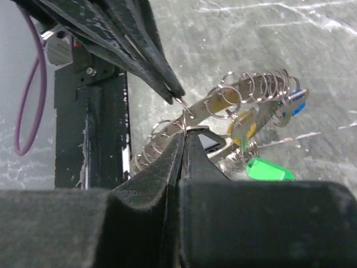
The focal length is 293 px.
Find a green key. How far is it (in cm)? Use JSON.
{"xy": [268, 170], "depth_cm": 29.1}
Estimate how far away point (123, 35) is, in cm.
14.7
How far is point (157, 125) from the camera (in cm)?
35.6
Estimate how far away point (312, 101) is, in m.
0.300
